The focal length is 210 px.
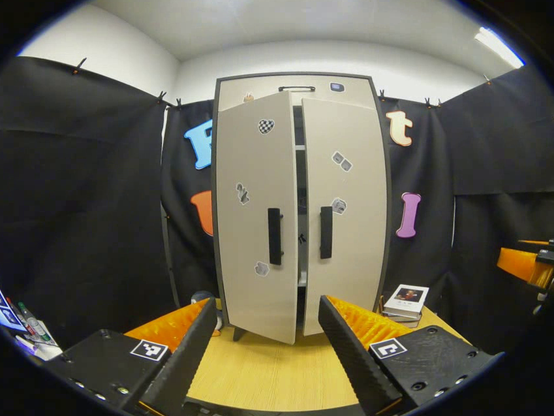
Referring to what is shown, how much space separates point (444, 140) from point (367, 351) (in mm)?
1411

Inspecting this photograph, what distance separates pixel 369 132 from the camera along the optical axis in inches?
19.00

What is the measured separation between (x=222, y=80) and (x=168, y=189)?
793mm

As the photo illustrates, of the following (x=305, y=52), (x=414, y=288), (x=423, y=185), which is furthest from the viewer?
(x=305, y=52)

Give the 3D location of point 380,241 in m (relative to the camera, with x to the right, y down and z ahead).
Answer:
(0.276, 0.103, 0.503)

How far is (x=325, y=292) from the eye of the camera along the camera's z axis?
468 mm

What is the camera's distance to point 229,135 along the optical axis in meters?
0.51

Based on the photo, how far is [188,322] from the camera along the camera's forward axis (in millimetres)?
97

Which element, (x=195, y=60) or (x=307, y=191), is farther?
(x=195, y=60)

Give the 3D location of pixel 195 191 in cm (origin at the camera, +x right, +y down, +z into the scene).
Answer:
(-46.1, -10.9, 111.4)

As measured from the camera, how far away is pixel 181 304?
1158 mm

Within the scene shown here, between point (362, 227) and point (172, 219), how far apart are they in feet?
3.41

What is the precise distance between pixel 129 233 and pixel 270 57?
1.97m

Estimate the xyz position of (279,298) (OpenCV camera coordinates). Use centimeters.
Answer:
(0.7, 25.0, 46.3)

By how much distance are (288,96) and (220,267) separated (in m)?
0.54

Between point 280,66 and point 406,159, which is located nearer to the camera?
point 406,159

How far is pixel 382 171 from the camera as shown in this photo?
49.7cm

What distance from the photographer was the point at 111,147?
2.345ft

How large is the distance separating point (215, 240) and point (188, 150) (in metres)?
0.81

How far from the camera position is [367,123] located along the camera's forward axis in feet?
1.58

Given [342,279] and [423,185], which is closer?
[342,279]

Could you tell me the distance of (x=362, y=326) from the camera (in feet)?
0.31

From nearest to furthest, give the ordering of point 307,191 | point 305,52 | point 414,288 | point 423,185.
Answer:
point 307,191, point 414,288, point 423,185, point 305,52
